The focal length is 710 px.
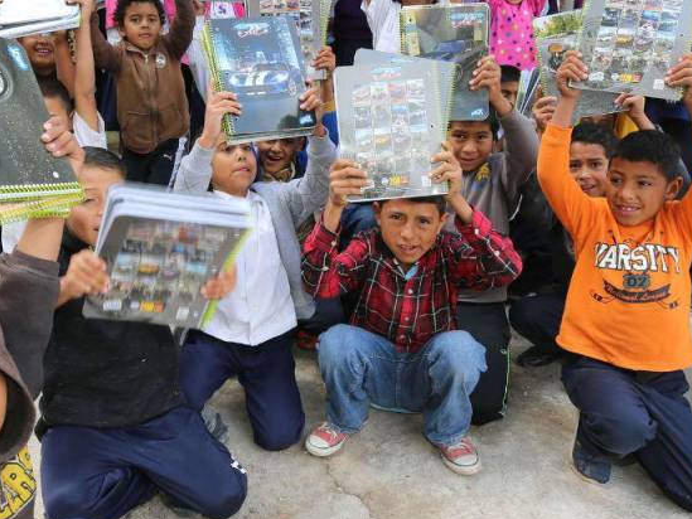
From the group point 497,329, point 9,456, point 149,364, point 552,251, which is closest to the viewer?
point 9,456

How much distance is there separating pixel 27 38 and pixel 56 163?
218cm

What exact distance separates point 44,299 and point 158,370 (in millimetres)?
874

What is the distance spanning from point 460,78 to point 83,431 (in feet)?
5.83

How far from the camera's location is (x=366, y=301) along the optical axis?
2645mm

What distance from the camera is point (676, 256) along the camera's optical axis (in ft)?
8.23

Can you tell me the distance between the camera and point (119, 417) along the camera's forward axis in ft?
6.99

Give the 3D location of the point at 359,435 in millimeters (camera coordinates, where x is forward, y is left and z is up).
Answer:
(2638, -41, -627)

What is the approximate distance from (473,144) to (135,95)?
5.20ft

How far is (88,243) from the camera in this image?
196 cm

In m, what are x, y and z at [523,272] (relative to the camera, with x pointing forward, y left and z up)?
(3.55, -0.84, -0.05)

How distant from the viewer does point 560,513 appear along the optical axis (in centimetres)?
230

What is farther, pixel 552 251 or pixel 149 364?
pixel 552 251

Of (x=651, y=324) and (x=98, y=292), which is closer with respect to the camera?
(x=98, y=292)

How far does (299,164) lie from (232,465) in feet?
4.86

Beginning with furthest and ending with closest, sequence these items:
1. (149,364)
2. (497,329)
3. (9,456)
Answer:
(497,329)
(149,364)
(9,456)

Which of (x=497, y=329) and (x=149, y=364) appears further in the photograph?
(x=497, y=329)

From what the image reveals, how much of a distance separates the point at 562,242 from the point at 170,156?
1857mm

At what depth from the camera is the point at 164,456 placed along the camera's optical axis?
213cm

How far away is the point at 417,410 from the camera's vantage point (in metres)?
2.69

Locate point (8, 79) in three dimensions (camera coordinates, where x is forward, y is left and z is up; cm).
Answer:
(129, 65, 35)

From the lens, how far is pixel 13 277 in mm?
1329

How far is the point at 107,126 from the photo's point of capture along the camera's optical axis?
136 inches
